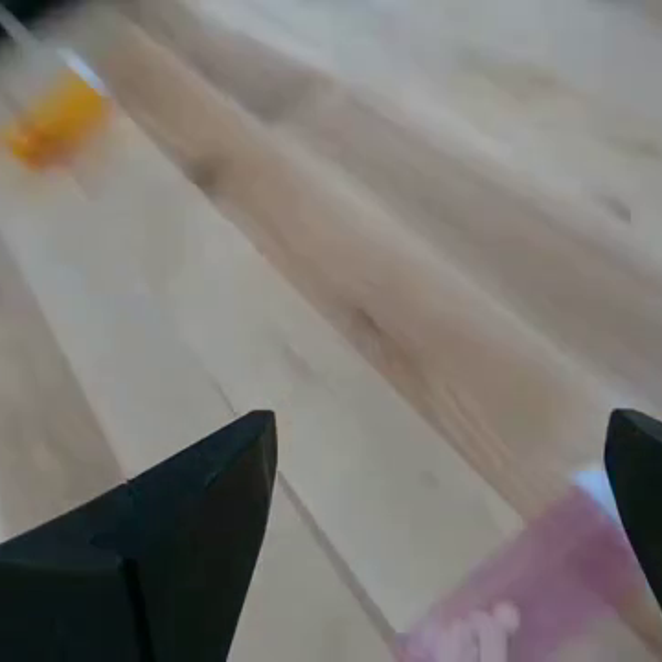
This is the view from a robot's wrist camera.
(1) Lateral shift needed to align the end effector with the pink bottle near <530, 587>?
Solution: Best guess: 25 mm right.
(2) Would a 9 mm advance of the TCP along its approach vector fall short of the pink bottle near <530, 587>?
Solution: yes
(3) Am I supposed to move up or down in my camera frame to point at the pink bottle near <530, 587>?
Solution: Go down.
